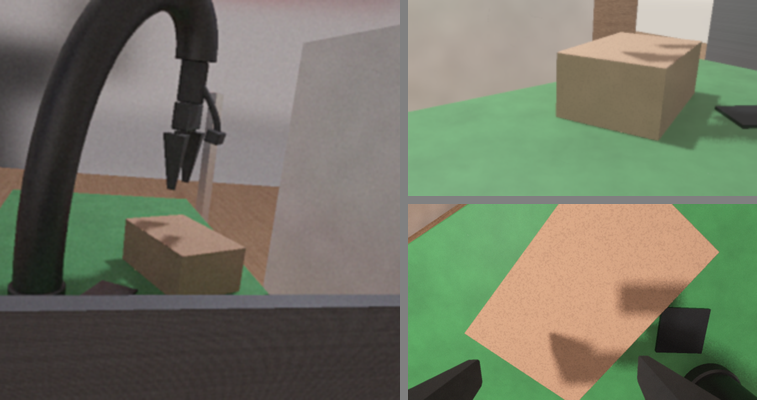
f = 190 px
Query: Estimate how far the tile @ 682,330 sits to the left or right of the gripper tips.
Result: Close to 6.6 inches right.
Query: How much farther forward along the tool axis is the tile @ 682,330 than the fingertips?
Result: The tile @ 682,330 is 6.6 inches ahead.
